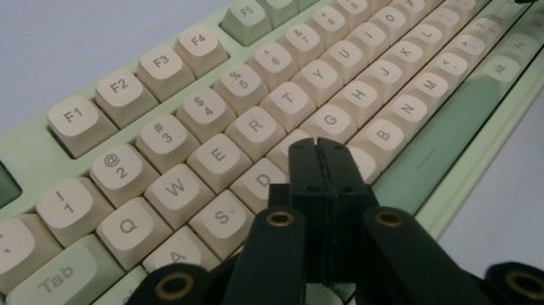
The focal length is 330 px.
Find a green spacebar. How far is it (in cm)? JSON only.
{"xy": [404, 185], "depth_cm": 12.2}
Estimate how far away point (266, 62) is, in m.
0.142
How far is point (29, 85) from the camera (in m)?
0.173
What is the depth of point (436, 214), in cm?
12.2
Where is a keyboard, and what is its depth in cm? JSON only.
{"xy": [389, 59], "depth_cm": 15.7}
